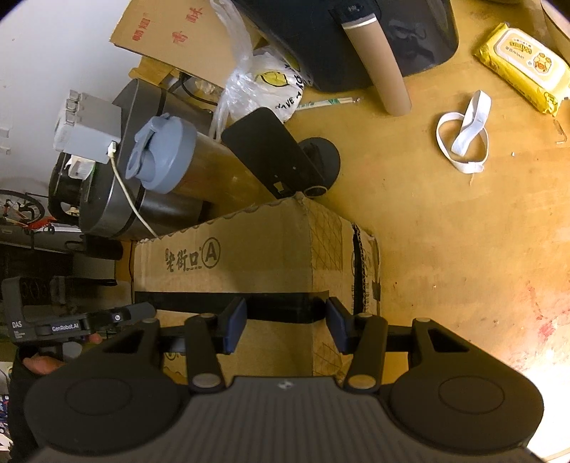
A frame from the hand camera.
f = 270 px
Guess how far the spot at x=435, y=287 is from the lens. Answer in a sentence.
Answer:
The estimated depth of the spot at x=435, y=287 from the camera is 24.2 cm.
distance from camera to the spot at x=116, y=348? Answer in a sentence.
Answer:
By my estimate, the spot at x=116, y=348 is 6.9 cm from the camera.
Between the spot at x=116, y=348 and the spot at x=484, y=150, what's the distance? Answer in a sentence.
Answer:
The real-world distance between the spot at x=116, y=348 and the spot at x=484, y=150 is approximately 34.2 cm.
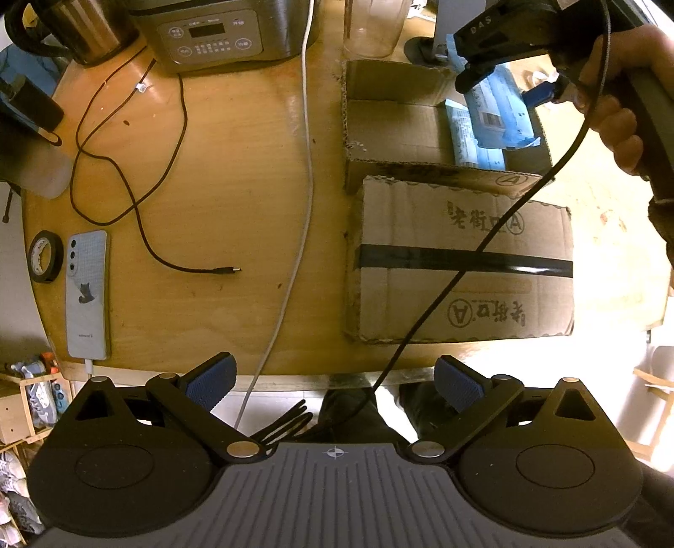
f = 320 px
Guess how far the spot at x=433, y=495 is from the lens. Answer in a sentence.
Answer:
The estimated depth of the spot at x=433, y=495 from the camera is 4.6 cm.
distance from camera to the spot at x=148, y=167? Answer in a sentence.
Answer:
By my estimate, the spot at x=148, y=167 is 31.8 cm from the camera.
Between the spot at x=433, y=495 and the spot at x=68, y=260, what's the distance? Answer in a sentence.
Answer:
The real-world distance between the spot at x=433, y=495 and the spot at x=68, y=260 is approximately 43.9 cm.
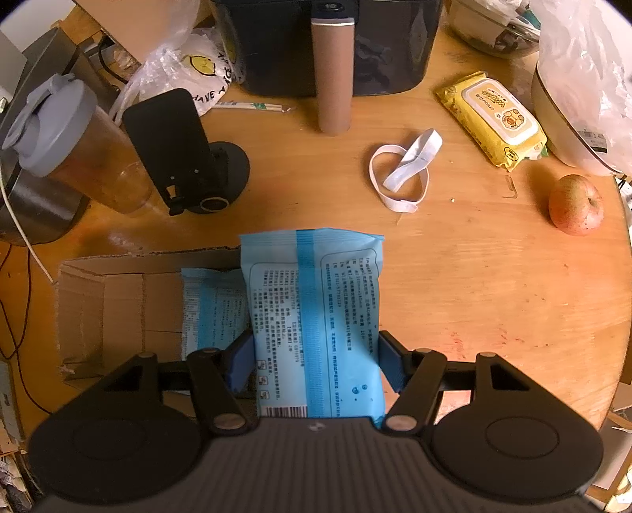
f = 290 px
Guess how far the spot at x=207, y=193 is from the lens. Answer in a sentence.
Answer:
The estimated depth of the spot at x=207, y=193 from the camera is 25.3 cm.
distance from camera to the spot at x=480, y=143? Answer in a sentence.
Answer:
By my estimate, the spot at x=480, y=143 is 28.6 cm from the camera.
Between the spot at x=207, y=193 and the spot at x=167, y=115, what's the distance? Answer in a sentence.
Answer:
The real-world distance between the spot at x=207, y=193 and the spot at x=167, y=115 is approximately 8.6 cm.
